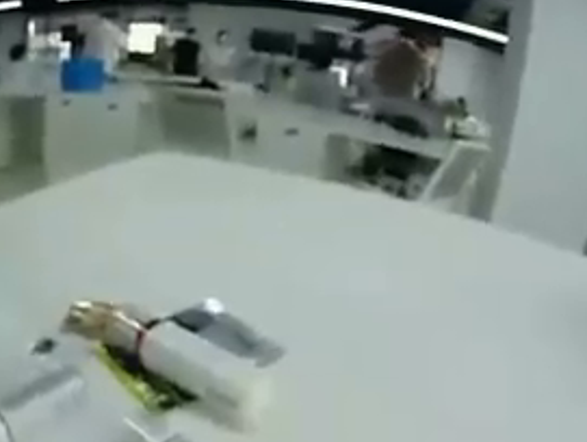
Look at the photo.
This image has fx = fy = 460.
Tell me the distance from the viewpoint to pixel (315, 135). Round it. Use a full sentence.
Pixel (315, 135) appears at a camera distance of 2.5 m.
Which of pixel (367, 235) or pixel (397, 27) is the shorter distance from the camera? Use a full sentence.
When pixel (367, 235) and pixel (397, 27) are compared by distance to the camera, the closer is pixel (367, 235).
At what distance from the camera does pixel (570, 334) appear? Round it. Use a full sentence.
Pixel (570, 334) has a depth from the camera of 0.6 m.
